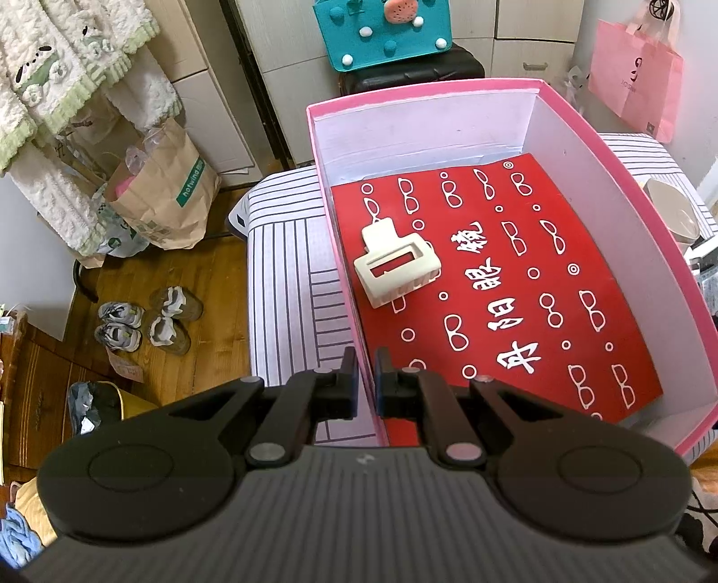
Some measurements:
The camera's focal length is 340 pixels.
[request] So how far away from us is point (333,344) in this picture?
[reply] 9.9 in
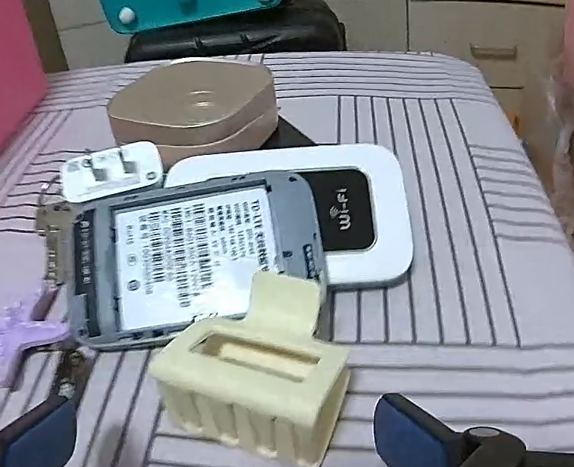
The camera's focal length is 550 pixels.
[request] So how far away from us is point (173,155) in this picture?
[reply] 9.5 in
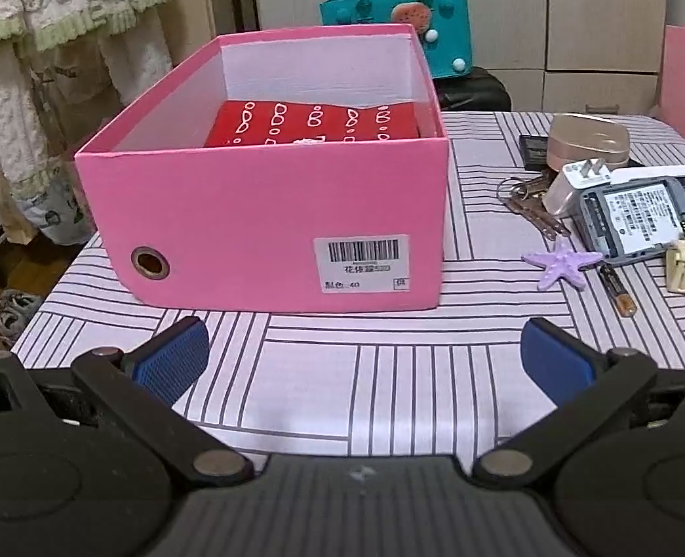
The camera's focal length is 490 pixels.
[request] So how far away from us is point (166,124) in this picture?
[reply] 14.2 in
